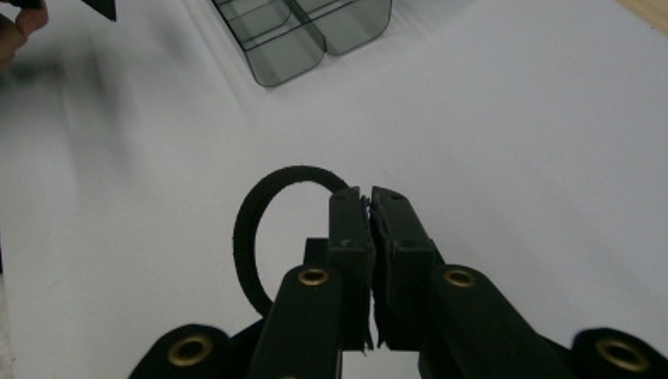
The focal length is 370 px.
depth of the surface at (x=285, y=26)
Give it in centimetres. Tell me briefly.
32.6 centimetres.
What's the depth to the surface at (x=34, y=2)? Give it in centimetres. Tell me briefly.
Depth: 26.0 centimetres.
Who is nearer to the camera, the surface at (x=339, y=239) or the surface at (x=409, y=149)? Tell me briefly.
I'd say the surface at (x=339, y=239).
